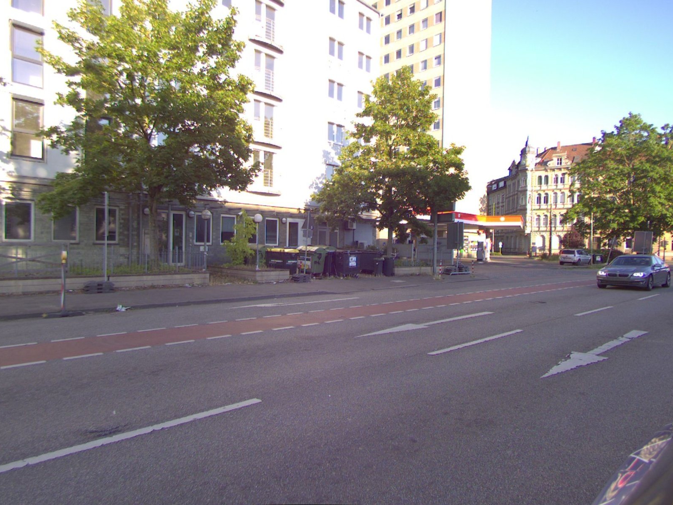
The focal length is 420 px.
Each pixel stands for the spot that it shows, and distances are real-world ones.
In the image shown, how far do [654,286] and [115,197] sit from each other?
22706mm

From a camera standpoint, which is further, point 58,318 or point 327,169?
point 327,169

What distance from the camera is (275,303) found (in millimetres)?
12001

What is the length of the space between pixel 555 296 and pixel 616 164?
136 feet

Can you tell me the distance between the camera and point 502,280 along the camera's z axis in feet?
72.2

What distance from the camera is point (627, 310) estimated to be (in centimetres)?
1088

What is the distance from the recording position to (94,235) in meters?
21.5

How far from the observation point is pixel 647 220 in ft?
160

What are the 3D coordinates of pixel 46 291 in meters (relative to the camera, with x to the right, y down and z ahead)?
(-8.58, 1.10, 11.83)

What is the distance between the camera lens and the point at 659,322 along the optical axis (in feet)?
30.2

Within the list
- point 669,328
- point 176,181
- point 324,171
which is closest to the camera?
point 669,328

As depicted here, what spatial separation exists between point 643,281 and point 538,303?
8.74 metres

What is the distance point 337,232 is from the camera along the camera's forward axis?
94.9 ft

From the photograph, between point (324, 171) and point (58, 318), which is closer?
point (58, 318)

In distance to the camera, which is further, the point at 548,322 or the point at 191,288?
the point at 191,288

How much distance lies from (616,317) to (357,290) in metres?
8.66

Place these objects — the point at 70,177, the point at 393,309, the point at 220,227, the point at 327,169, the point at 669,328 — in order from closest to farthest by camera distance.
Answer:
the point at 669,328 → the point at 393,309 → the point at 70,177 → the point at 220,227 → the point at 327,169

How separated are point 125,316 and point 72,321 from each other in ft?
3.58

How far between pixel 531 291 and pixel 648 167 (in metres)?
45.9

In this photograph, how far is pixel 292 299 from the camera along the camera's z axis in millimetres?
13193

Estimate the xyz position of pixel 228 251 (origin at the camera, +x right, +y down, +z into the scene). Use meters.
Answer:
(-4.99, -0.07, 18.98)

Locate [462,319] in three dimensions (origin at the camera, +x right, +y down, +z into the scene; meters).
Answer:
(2.68, 1.38, 9.19)

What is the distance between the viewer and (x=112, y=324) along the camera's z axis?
8.15 metres
